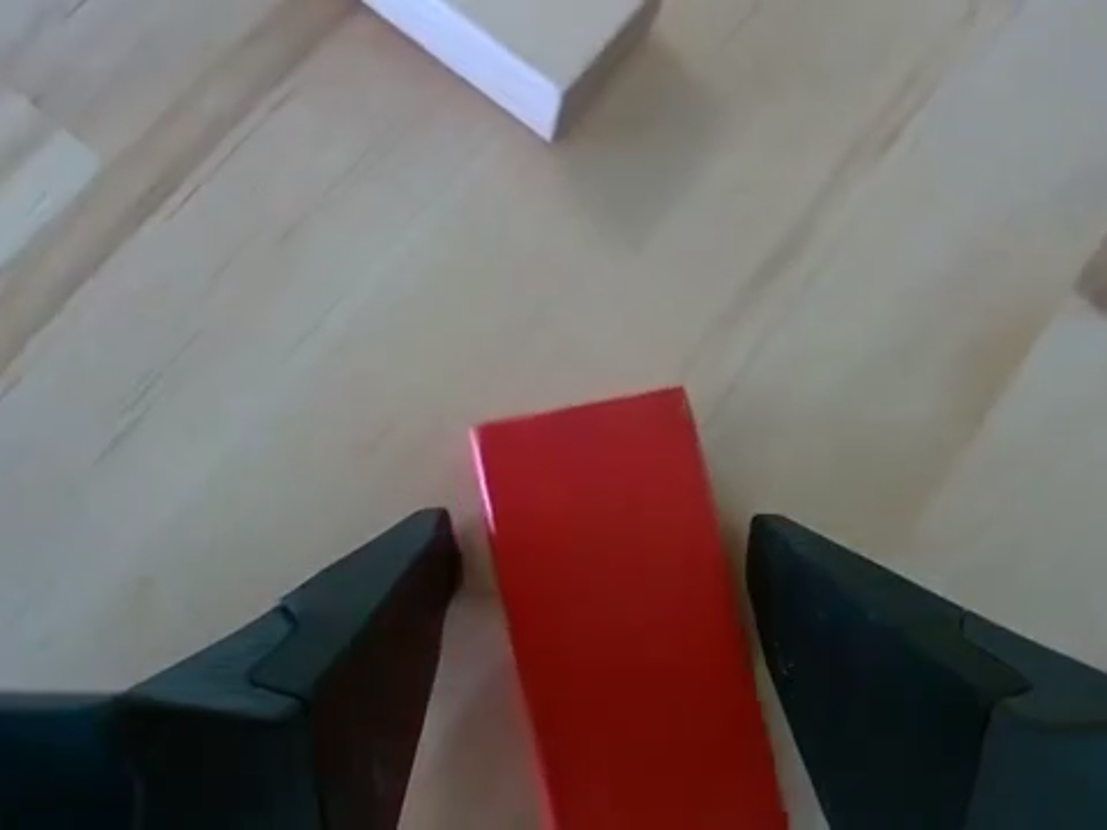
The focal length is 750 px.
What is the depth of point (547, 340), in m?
0.113
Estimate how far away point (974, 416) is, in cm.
11.9
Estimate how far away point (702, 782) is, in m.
0.092
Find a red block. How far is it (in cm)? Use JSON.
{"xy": [605, 529], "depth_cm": 9.5}
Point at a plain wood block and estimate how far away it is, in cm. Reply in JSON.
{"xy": [538, 49], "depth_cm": 10.5}
